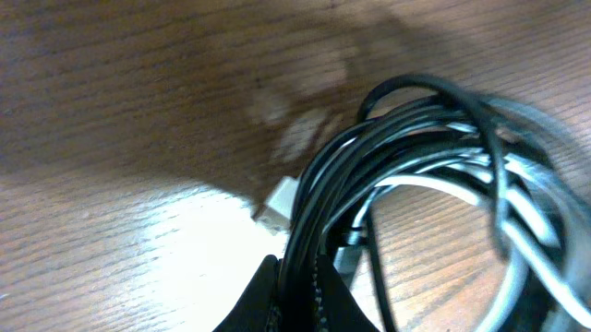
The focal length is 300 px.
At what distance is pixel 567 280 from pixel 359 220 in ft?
0.323

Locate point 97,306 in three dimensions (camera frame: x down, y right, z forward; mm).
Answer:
(56, -80, 119)

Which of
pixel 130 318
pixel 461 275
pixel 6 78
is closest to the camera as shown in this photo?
pixel 6 78

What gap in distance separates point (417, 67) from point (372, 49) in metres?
0.024

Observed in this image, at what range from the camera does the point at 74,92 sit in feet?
0.308

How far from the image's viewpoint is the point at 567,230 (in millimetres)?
130

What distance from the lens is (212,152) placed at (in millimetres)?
113

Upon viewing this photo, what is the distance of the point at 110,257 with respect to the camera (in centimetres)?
11.4

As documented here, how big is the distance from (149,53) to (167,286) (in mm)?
92

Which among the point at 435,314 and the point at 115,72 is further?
the point at 435,314

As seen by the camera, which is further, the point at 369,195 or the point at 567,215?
the point at 567,215

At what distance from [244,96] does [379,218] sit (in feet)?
0.289

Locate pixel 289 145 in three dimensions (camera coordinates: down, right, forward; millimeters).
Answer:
(-9, -3, 122)

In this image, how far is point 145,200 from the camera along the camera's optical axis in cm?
11.1

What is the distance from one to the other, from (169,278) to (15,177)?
0.064 m

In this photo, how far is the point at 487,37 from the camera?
5.32 inches

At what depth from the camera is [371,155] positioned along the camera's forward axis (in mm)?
108

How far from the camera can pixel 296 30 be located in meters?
0.109

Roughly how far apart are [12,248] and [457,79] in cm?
18.8

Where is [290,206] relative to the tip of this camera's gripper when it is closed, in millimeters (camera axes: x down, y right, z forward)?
(-16, -2, 36)

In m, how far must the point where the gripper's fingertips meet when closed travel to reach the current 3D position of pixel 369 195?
0.038

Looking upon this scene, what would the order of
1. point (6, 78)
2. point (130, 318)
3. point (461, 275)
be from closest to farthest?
point (6, 78)
point (130, 318)
point (461, 275)

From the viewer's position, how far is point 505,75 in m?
0.145

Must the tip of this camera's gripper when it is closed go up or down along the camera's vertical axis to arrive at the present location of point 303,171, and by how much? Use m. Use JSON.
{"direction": "up", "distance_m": 0.032}

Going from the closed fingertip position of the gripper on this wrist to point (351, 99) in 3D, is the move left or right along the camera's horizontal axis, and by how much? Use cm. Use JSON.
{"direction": "right", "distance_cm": 2.3}

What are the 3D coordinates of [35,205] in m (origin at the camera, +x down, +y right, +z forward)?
(0.013, -0.089, 0.101)

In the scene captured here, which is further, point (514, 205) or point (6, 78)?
point (514, 205)
